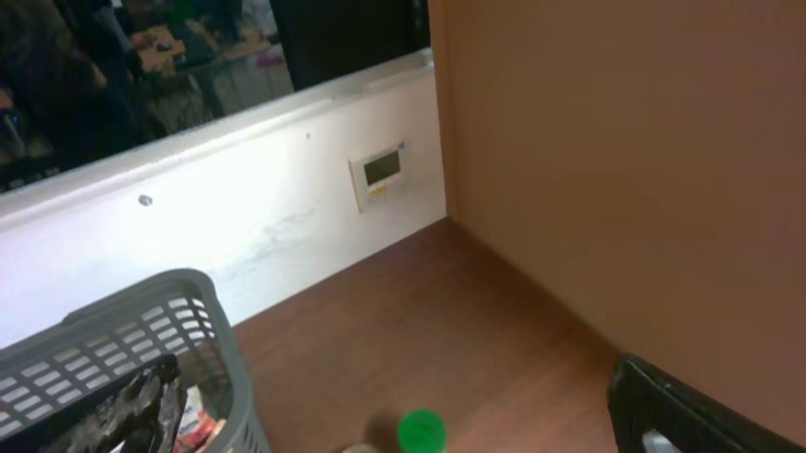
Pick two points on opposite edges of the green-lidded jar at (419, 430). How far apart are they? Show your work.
Real size ≈ 6.5 cm
Endpoints: (398, 430), (445, 430)
Apparent size = 445 - 398 = 47 px
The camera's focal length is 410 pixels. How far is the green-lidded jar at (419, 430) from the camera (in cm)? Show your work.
Distance from the camera = focal length * real size / apparent size = 410 * 6.5 / 47 = 56.7 cm
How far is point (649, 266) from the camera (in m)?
0.59
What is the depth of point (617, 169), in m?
0.56
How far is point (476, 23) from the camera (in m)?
0.68
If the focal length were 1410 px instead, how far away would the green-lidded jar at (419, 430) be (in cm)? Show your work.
Distance from the camera = focal length * real size / apparent size = 1410 * 6.5 / 47 = 195.0 cm
